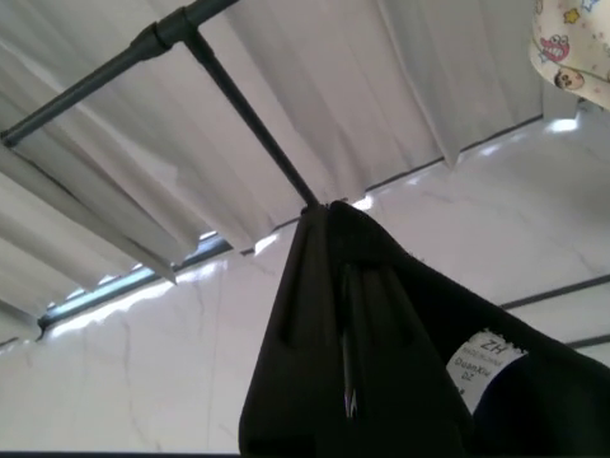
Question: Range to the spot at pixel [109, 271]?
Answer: The depth is 2.07 metres.

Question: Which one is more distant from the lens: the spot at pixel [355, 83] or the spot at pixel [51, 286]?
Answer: The more distant is the spot at pixel [51, 286].

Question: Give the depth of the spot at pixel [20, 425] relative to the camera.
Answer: 1.95 metres or so.

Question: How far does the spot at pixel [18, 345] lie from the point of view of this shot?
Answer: 2.33 metres, roughly.

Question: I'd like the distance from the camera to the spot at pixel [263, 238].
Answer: Maybe 1.85 metres.

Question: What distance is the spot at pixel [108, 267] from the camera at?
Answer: About 2.05 metres.

